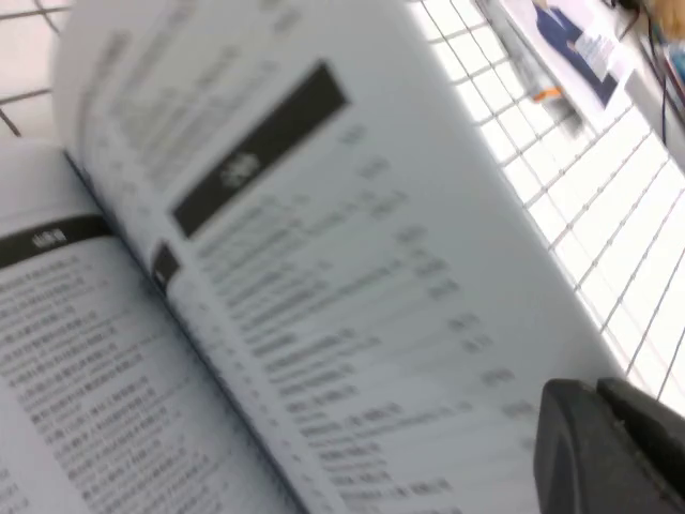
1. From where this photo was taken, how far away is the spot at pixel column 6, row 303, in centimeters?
25.6 cm or so.
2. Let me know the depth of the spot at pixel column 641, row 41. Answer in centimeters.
Roughly 95.4 cm from the viewpoint.
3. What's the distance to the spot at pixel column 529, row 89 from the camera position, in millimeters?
Somewhere near 651 mm.
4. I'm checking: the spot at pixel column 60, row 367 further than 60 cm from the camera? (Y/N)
N
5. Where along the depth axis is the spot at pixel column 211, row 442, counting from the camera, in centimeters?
That's 28.5 cm.
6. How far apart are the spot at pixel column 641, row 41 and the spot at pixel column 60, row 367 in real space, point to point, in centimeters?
~96.1 cm
